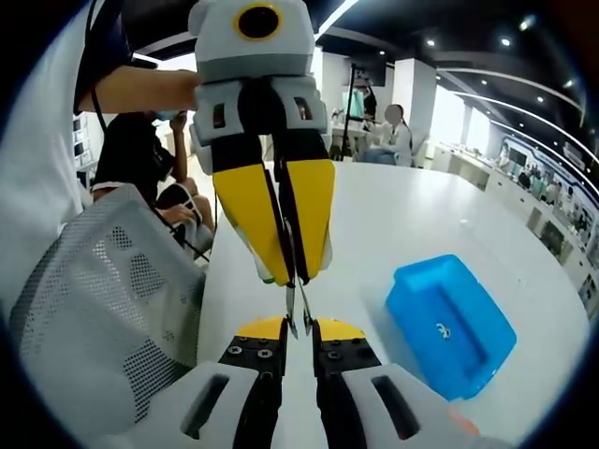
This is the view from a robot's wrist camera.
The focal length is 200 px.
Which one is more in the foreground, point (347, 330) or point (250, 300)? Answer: Looking at point (347, 330) and point (250, 300), the camera sits closer to point (347, 330).
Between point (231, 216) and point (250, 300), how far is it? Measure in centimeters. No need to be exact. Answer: Taking depth into account, point (250, 300) and point (231, 216) are 17 cm apart.
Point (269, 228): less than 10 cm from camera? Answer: yes
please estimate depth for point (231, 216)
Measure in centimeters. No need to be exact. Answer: The scene depth at point (231, 216) is 7 cm.
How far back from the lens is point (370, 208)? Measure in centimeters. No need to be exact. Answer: The estimated depth of point (370, 208) from the camera is 42 cm.
